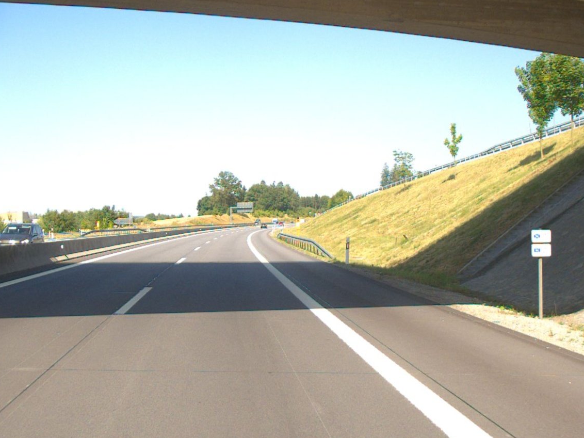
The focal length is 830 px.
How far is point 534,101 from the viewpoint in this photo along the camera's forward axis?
5872 cm

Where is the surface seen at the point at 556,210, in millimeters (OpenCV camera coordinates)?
(9323, -294, 30225)

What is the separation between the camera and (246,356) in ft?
32.1

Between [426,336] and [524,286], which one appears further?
[524,286]

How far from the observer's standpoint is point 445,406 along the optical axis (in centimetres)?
729

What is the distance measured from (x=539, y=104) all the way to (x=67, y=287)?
45825 mm

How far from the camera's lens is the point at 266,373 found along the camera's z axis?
8.75 metres

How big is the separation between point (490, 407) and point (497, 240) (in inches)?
954

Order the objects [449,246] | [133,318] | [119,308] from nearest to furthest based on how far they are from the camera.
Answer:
1. [133,318]
2. [119,308]
3. [449,246]

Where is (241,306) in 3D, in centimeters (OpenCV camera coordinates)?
(-97, 160, 1601)

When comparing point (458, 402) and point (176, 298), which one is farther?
point (176, 298)

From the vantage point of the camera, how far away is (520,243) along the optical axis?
95.4 ft

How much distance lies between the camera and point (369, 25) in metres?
24.0

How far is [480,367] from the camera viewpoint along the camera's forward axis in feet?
30.8

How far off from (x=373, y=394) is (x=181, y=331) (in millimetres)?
4710

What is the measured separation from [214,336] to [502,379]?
4215 mm

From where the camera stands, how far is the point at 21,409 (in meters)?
6.74

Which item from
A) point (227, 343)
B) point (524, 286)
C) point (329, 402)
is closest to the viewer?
point (329, 402)

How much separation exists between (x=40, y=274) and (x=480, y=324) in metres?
15.0

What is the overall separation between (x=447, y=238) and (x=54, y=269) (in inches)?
685

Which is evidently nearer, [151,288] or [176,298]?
[176,298]

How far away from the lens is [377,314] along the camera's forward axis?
14.9m

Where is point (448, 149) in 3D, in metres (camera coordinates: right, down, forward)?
(14.28, -6.08, 77.42)
